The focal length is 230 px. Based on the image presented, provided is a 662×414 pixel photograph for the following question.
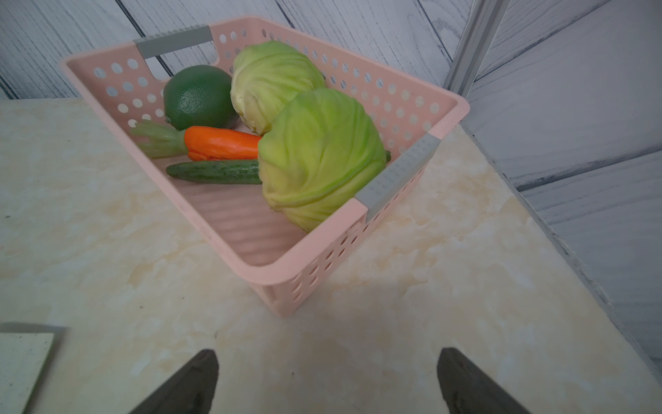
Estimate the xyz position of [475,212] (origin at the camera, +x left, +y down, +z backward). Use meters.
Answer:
(-0.143, -0.002, -0.223)

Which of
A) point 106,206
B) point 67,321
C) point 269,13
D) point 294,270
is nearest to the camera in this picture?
point 294,270

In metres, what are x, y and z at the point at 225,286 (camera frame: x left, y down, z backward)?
(0.075, 0.049, -0.169)

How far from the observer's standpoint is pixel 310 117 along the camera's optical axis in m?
0.138

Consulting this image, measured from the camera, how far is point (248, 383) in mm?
137

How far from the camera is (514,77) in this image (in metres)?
0.301

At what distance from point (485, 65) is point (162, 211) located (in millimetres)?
445

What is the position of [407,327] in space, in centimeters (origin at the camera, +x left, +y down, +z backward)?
(-5.4, 7.3, -15.9)

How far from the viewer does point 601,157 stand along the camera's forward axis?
0.751 ft

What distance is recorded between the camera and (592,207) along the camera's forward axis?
0.239 meters

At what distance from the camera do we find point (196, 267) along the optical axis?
0.176 meters

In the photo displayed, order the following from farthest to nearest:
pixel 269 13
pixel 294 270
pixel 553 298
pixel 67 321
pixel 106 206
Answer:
pixel 269 13 > pixel 106 206 > pixel 553 298 > pixel 67 321 > pixel 294 270

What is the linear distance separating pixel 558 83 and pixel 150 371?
1.446ft

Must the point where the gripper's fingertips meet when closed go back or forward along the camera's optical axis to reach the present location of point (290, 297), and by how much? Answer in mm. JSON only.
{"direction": "forward", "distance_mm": 37}

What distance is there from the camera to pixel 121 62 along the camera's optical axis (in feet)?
0.685

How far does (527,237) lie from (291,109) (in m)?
0.229

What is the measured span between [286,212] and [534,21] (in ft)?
1.177

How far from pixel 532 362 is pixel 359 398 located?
117 millimetres

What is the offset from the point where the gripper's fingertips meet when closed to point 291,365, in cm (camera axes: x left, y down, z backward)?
(2.3, 3.7, -4.8)

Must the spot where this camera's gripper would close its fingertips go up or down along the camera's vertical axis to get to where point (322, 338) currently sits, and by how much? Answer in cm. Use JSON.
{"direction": "down", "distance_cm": 2.6}

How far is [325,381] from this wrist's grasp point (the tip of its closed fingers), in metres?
0.062

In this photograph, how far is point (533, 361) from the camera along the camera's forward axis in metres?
0.152

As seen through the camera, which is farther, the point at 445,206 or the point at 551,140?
the point at 551,140

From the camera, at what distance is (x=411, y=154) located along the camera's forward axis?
0.137 metres

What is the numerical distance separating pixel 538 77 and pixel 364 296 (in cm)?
32.2

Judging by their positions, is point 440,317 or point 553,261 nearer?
point 440,317
